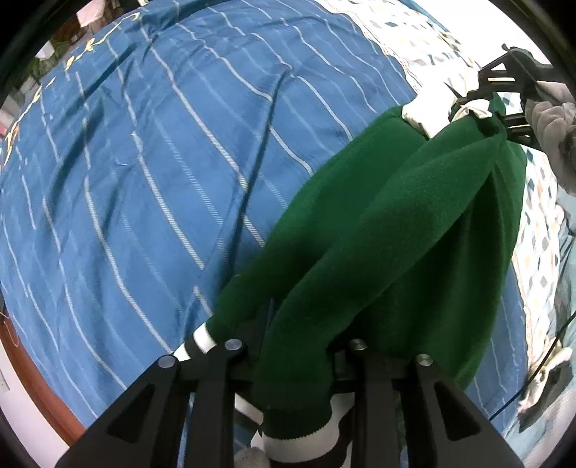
<question>Tell me if the spot at (143, 165) is beyond 90 mm from the camera. (Y/N)</question>
<answer>Y.</answer>
<question>Tell me if the spot at (143, 230) is beyond 80 mm from the camera. (Y/N)</question>
<answer>Y.</answer>
<question>Tell me if the spot at (233, 93) is beyond 100 mm from the camera. (Y/N)</question>
<answer>Y.</answer>
<question>Tell me if the spot at (327, 387) is beyond 29 mm from the camera. (Y/N)</question>
<answer>Y.</answer>
<question>Tell me if the spot at (157, 188) is beyond 400 mm from the camera. (Y/N)</question>
<answer>N.</answer>
<question>Tell me if the spot at (225, 206) is beyond 300 mm from the camera. (Y/N)</question>
<answer>N.</answer>
<question>Report the depth value at the spot at (338, 100).</question>
<answer>Depth: 207 mm.</answer>
<question>How far are the spot at (143, 230) and the spot at (143, 165) from each other?</question>
<answer>Best guess: 60 mm.</answer>
